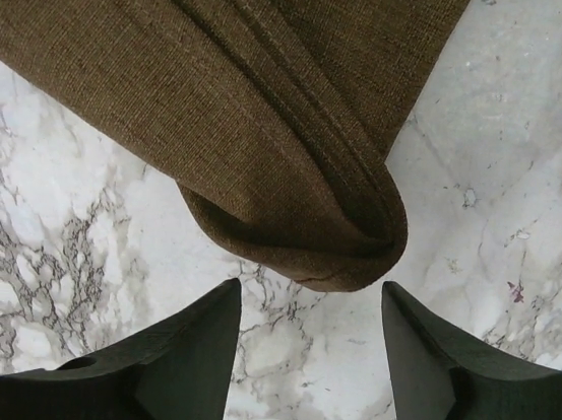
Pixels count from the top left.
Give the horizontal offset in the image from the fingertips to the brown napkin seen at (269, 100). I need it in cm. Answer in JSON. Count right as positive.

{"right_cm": -1.4}

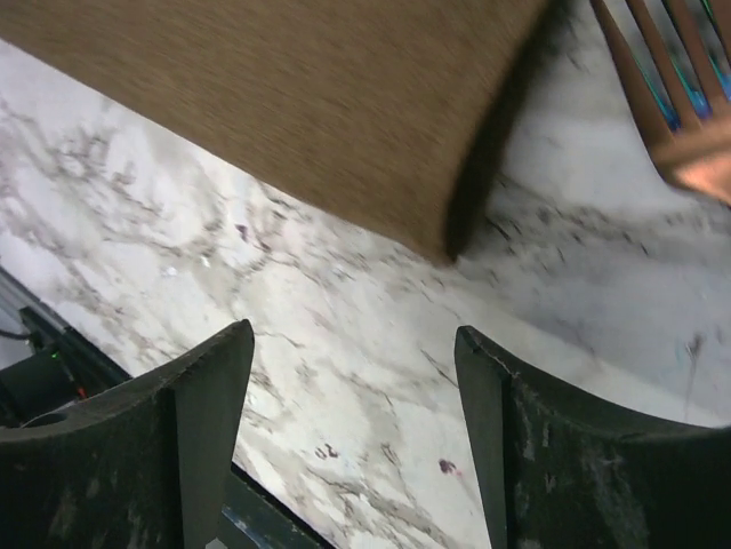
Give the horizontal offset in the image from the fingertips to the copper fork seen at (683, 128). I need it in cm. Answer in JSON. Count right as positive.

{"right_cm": 8.2}

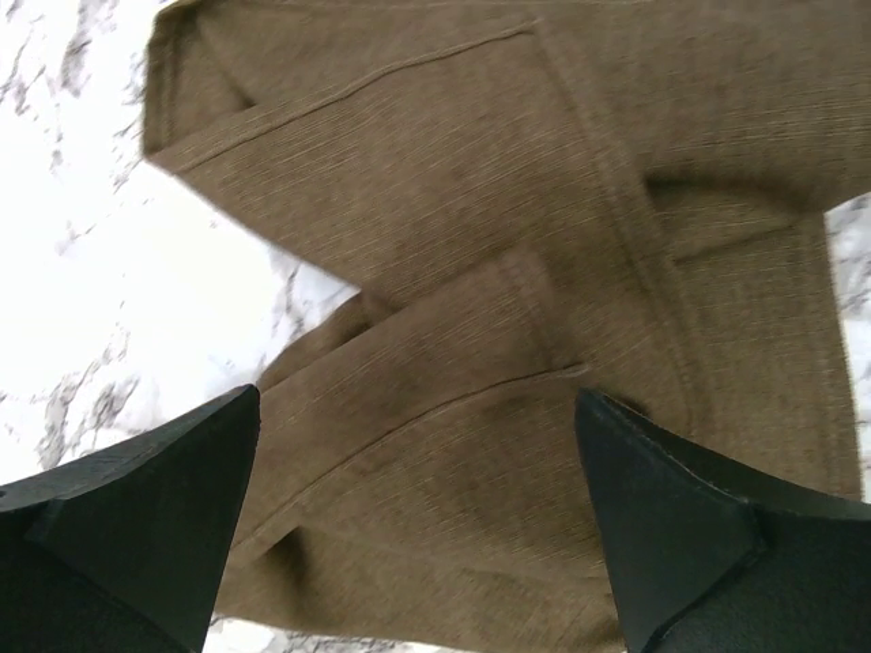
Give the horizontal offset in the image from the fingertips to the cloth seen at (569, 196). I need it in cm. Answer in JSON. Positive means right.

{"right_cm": 4.6}

